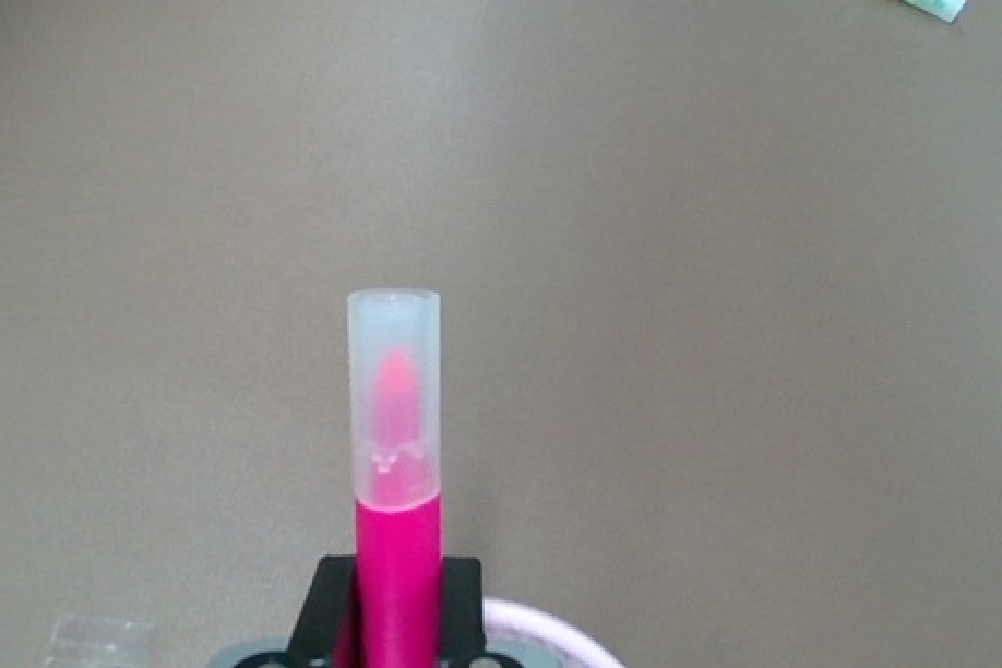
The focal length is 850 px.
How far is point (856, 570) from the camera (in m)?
0.29
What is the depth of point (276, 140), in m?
0.39
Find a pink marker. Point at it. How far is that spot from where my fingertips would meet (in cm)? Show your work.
Where the fingertips would meet: at (396, 608), depth ≈ 16.4 cm
Pink marker: at (391, 324), depth ≈ 13.4 cm
Forward = object depth - fingertip depth = 13.4 - 16.4 = -3.0 cm
Right of the fingertips ≈ 0.1 cm
Down from the fingertips ≈ -5.7 cm
Distance = sqrt(forward^2 + right^2 + down^2) = sqrt((-3.0)^2 + 0.1^2 + (-5.7)^2) = 6.4 cm
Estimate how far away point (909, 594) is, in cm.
28.7
